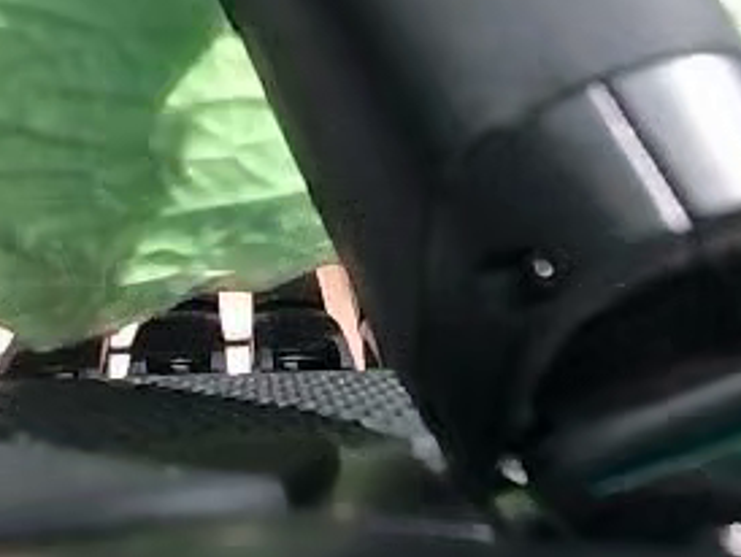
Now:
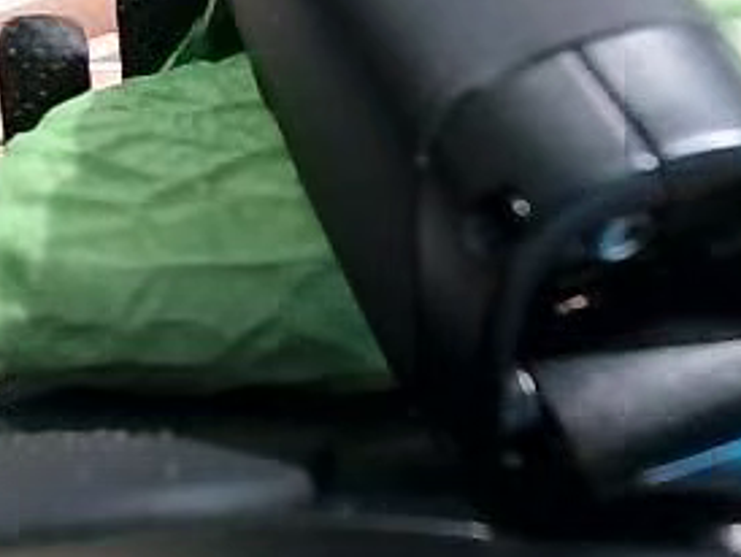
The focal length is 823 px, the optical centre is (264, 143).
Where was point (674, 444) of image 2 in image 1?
on the gripper
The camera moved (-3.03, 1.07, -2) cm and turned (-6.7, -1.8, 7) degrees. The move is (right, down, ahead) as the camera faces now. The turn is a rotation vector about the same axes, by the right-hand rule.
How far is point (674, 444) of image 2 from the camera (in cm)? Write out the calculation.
In image 1: it moves with the camera, so can't triangulate
Estimated depth: about 5.6 cm
